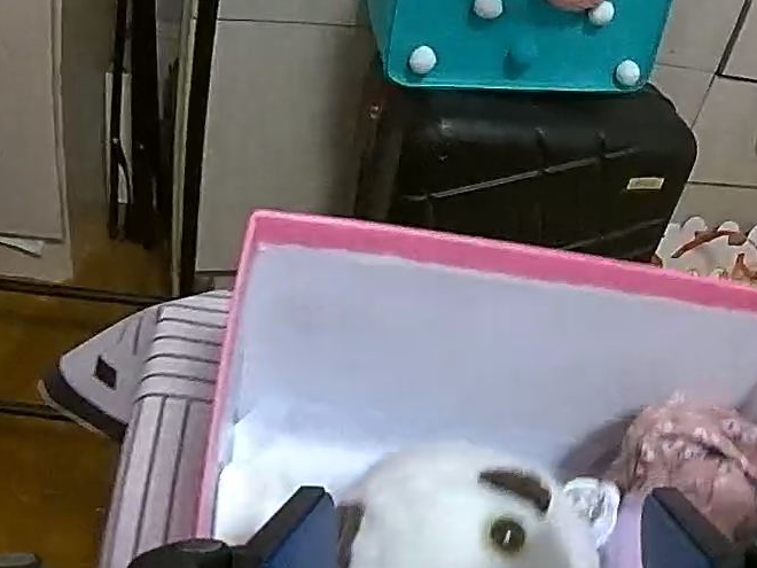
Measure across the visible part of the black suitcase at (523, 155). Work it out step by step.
Physical size ≈ 35.5 cm
Edges: (372, 133), (688, 180)
Size in pixels = √((688 - 372)² + (180 - 133)²) = 319 px
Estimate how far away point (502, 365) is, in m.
0.302
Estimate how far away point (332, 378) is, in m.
0.300
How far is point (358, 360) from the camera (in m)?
0.296
